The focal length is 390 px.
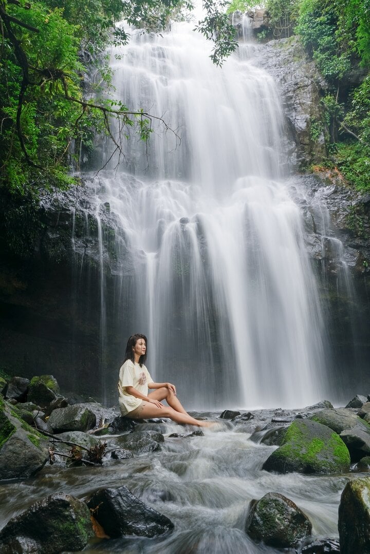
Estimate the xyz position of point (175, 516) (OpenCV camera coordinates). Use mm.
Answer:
(-84, 2118, 3400)

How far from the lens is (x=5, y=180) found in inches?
398

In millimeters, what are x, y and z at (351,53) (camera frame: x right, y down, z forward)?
(8232, -11069, 19078)

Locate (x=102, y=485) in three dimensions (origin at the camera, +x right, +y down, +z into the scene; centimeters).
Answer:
(-84, 212, 391)

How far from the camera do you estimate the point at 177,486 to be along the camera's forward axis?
160 inches

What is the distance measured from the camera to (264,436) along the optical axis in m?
5.85

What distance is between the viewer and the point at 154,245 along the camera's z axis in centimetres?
1402

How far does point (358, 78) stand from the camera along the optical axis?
62.4 feet

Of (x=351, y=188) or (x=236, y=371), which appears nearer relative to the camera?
(x=236, y=371)

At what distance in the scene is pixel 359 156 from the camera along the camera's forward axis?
17.1 m

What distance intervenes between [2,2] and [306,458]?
6.62 m

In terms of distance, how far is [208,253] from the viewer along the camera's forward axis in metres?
14.0

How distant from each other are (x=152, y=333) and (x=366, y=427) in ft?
26.0

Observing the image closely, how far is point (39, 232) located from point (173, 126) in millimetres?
11026

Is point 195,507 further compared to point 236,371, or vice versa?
point 236,371

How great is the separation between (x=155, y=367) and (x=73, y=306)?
3327 millimetres

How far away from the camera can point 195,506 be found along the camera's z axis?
3.70 meters

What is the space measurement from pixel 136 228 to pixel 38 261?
3870mm

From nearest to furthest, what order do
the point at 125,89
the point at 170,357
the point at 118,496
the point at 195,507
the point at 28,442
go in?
the point at 118,496, the point at 195,507, the point at 28,442, the point at 170,357, the point at 125,89

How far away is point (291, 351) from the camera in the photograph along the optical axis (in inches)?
539

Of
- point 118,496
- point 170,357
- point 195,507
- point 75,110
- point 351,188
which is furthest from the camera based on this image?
point 351,188

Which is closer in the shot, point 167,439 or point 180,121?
point 167,439

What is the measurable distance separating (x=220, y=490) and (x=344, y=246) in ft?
40.1
